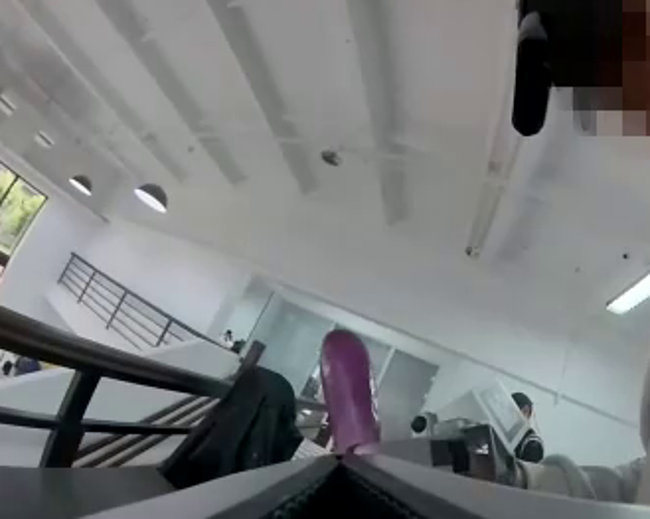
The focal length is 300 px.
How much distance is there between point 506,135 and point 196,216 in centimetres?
473.1

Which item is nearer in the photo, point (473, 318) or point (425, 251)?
point (473, 318)

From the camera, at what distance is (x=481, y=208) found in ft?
8.809

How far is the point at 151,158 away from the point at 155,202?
171.2 cm

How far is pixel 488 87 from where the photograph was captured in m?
1.998

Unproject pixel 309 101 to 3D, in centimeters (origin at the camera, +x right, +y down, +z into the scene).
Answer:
(-17.7, -170.1, 310.6)

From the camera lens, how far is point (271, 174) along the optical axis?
4499mm

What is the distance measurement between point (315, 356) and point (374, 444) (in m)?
5.097

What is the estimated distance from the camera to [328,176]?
4079 millimetres

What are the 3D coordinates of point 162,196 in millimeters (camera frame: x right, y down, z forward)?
(-2194, -905, 3863)

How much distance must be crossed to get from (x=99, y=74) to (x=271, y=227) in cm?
341.9

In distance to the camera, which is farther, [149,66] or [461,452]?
[149,66]

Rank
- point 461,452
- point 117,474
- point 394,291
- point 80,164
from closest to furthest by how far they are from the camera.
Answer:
point 461,452 → point 117,474 → point 394,291 → point 80,164

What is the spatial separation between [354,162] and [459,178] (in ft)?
4.128

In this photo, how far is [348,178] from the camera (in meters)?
3.908

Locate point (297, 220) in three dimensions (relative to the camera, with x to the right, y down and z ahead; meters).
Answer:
(-0.414, -0.595, 4.500)

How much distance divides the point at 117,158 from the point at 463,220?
5.824 metres

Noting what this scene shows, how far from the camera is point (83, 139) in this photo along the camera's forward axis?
181.38 inches

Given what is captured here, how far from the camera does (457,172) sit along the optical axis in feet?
9.350

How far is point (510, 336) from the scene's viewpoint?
2.879 meters

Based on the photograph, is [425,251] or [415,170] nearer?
[415,170]

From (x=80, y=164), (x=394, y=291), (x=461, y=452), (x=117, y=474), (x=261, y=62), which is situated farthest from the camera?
(x=80, y=164)

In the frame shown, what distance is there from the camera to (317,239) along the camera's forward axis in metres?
4.245
